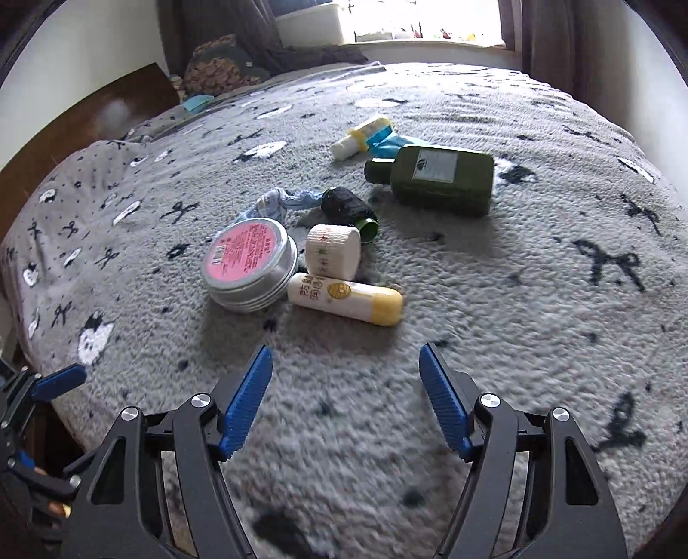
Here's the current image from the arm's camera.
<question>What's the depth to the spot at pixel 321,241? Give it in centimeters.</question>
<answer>The spot at pixel 321,241 sits about 15.1 cm away.</answer>
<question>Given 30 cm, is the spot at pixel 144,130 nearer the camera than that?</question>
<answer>no</answer>
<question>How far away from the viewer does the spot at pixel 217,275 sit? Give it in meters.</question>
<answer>Somewhere near 0.157 m.</answer>
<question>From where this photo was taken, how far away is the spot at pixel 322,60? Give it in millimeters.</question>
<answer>It's 1083 mm away.</answer>
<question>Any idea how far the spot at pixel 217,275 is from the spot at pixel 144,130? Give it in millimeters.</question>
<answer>About 1183 mm apart.</answer>
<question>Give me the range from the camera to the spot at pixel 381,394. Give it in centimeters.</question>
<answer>Depth: 11.8 cm.</answer>
